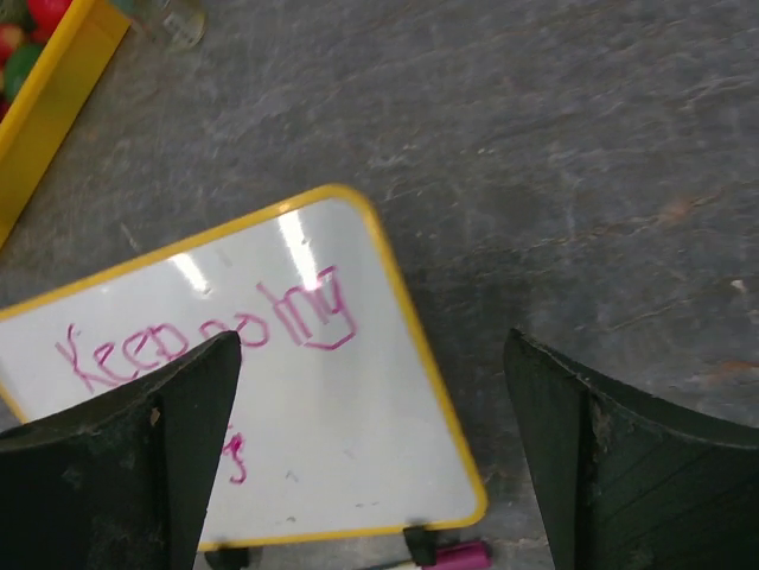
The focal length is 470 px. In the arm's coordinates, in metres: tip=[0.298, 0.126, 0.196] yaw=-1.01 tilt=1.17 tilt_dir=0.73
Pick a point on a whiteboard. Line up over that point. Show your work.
Whiteboard: pixel (346, 445)
Spot straight below the gripper: (441, 365)
Error right in the image ≈ -0.063 m
Error up in the image ≈ -0.042 m
Image right, in the arm's axes = (cos(yaw), sin(yaw)) = (cos(-1.01), sin(-1.01)) = (0.532, -0.847)
Image up, in the arm's axes = (-sin(yaw), cos(yaw)) = (0.847, 0.532)
Move = error right · image right + error up · image up = -0.063 · (0.532, -0.847) + (-0.042) · (0.847, 0.532) = (-0.069, 0.031) m
Goal = tip + move = (0.298, 0.126) + (-0.069, 0.031) = (0.229, 0.157) m
Length of the move = √((-0.069)² + 0.031²) = 0.076 m
Already lined up (within 0.02 m)? 0.076 ≥ 0.02, so no
